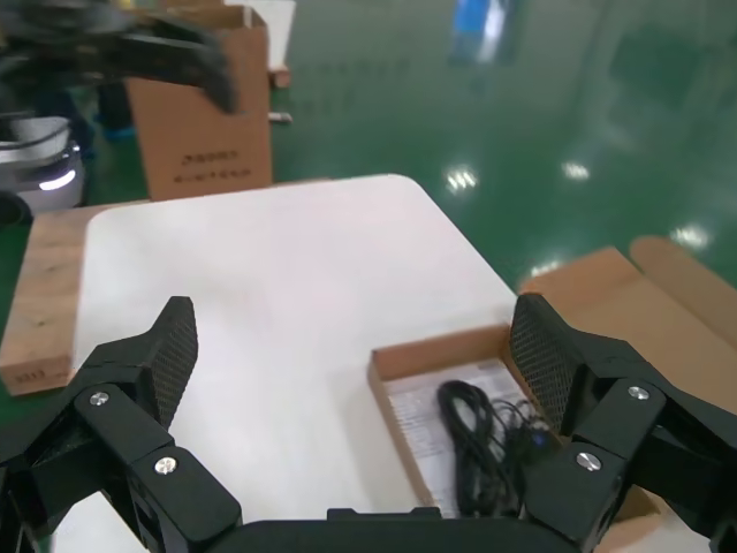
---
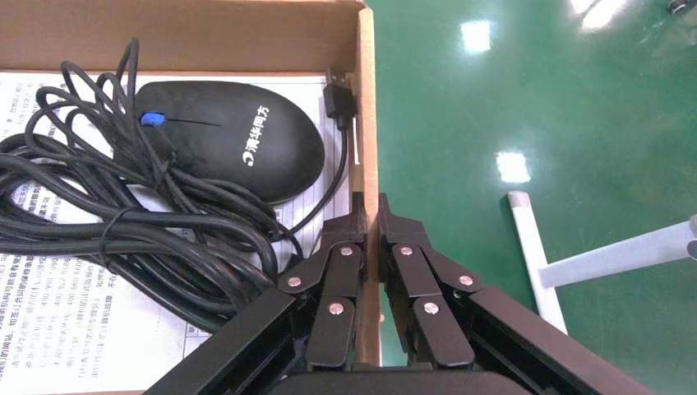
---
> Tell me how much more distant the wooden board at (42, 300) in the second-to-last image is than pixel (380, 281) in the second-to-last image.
Approximately 761 mm.
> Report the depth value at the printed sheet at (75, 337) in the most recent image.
The camera is 177 mm from the printed sheet at (75, 337) in the most recent image.
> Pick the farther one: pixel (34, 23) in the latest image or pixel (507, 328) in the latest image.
It would be pixel (34, 23) in the latest image.
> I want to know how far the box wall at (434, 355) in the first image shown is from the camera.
About 589 mm.
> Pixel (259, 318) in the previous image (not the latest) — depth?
The camera is 670 mm from pixel (259, 318) in the previous image (not the latest).
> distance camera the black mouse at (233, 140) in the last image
Roughly 198 mm.
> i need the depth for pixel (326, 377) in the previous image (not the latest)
I'd estimate 601 mm.
